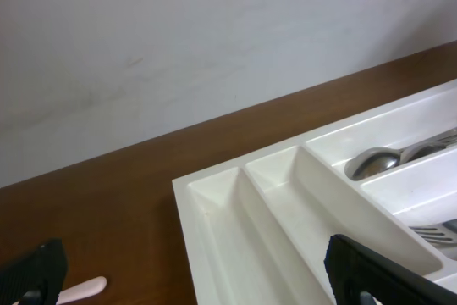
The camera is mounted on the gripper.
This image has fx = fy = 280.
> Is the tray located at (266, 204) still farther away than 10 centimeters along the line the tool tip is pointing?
Yep
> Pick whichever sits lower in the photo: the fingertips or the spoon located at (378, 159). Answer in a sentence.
In the photo, the fingertips appear lower than the spoon located at (378, 159).
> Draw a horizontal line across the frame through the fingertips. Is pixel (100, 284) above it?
Nope.
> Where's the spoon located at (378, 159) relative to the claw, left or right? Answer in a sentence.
Relative to the end effector, the spoon located at (378, 159) falls on the right.
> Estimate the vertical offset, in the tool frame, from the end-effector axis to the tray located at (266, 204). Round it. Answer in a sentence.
In the gripper's frame, the vertical correction needed to align with the tray located at (266, 204) is 11 centimeters down.
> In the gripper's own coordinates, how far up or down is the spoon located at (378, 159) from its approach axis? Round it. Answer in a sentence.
For the arm to point straight at the spoon located at (378, 159), its up/down shift in the end effector's frame is 9 centimeters down.
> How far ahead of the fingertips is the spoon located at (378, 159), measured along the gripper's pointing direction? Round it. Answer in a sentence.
Ignoring sideways offset, the spoon located at (378, 159) is ahead of the fingertips along the gripper's axis by 24 centimeters.
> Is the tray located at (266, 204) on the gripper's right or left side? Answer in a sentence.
Relative to my fingers, the tray located at (266, 204) is on my right.
